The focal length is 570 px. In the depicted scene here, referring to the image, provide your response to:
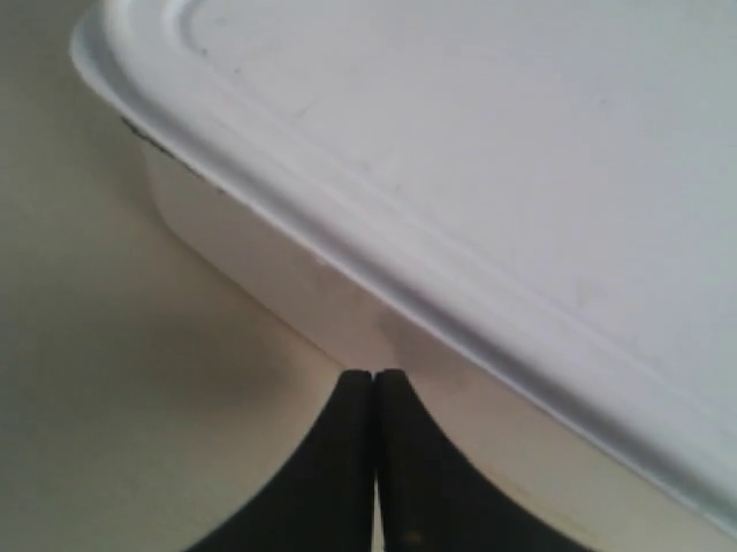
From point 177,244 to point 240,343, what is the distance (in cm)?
3.5

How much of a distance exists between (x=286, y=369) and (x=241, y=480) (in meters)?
0.030

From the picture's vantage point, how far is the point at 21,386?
138 mm

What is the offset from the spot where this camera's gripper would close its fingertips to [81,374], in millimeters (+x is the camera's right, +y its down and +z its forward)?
(-73, -4, 22)

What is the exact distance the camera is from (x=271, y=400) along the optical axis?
0.150 meters

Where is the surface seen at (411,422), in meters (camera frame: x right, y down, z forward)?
(0.007, 0.028, 0.092)

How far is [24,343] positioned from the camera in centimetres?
14.3

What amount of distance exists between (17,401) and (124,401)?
2.4cm

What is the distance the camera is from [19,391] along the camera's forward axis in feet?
0.452

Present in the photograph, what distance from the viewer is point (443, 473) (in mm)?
78

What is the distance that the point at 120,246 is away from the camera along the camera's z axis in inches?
6.31

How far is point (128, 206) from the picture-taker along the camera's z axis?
0.166 meters

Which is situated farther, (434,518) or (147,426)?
(147,426)

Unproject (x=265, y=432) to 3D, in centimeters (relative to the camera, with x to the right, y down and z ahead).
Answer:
(-2.6, 4.6, 14.6)

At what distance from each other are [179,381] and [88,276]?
3.9 centimetres

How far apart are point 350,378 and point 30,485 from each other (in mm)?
80

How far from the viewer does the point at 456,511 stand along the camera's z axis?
6.8 centimetres

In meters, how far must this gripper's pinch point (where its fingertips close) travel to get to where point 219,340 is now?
0.055

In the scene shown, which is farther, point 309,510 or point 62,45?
point 62,45

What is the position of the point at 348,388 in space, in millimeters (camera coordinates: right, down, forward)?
(-3, 25, 106)

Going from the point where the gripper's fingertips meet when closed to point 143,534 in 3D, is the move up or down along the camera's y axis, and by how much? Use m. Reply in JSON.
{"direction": "down", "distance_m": 0.030}

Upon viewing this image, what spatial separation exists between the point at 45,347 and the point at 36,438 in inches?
0.87

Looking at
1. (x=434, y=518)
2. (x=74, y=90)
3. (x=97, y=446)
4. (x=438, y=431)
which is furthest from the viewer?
(x=74, y=90)

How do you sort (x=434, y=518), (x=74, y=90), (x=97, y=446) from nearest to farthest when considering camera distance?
(x=434, y=518) < (x=97, y=446) < (x=74, y=90)

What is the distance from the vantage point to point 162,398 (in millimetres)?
144

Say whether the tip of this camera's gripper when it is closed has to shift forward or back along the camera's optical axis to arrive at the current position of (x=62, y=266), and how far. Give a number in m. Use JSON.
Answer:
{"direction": "forward", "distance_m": 0.034}
